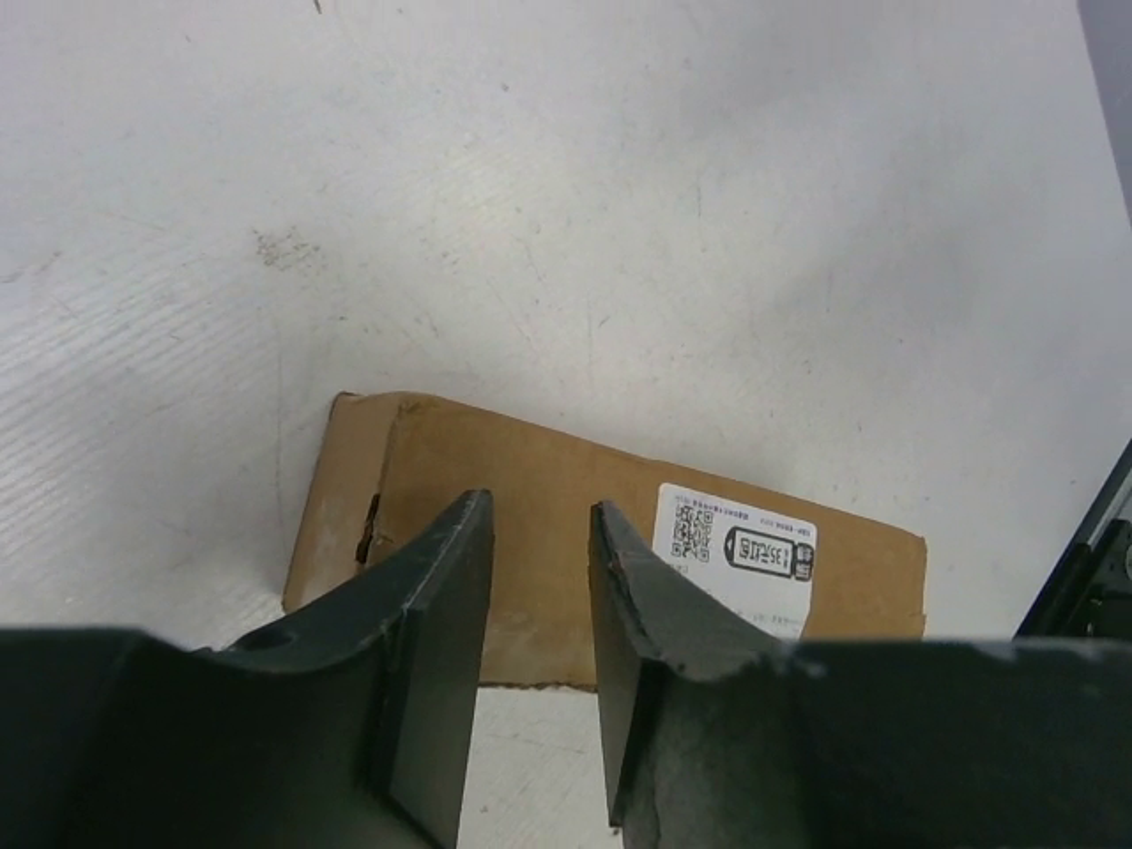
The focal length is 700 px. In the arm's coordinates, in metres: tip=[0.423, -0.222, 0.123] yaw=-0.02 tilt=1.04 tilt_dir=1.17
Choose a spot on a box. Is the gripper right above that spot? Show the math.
Box: pixel (411, 450)
Going straight down, the gripper lands at: (385, 491)
Gap right in the picture ≈ -0.016 m, ignoring height (the point only appears right of the landing spot because of the viewpoint)
Gap up in the picture ≈ 0.013 m
Picture right, in the arm's axes = (cos(yaw), sin(yaw)) = (cos(-0.02), sin(-0.02)) = (1.000, -0.020)
Picture up, in the arm's axes = (-sin(yaw), cos(yaw)) = (0.020, 1.000)
Move = gap right × picture right + gap up × picture up = -0.016 × (1.000, -0.020) + 0.013 × (0.020, 1.000) = (-0.016, 0.013) m
Target = tip + move = (0.423, -0.222) + (-0.016, 0.013) = (0.407, -0.209) m
Distance to move = √((-0.016)² + 0.013²) = 0.021 m
Lined up (within 0.02 m)? 0.021 ≥ 0.02, so no
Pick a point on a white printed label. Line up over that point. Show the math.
White printed label: pixel (749, 556)
Going straight down, the gripper lands at: (385, 491)
Gap right in the picture ≈ 0.096 m
Gap up in the picture ≈ -0.019 m
Picture right, in the arm's axes = (cos(yaw), sin(yaw)) = (cos(-0.02), sin(-0.02)) = (1.000, -0.020)
Picture up, in the arm's axes = (-sin(yaw), cos(yaw)) = (0.020, 1.000)
Move = gap right × picture right + gap up × picture up = 0.096 × (1.000, -0.020) + (-0.019) × (0.020, 1.000) = (0.096, -0.021) m
Target = tip + move = (0.423, -0.222) + (0.096, -0.021) = (0.519, -0.243) m
Distance to move = √(0.096² + (-0.021)²) = 0.098 m
Lined up to begin with (within 0.02 m)? 0.098 ≥ 0.02, so no
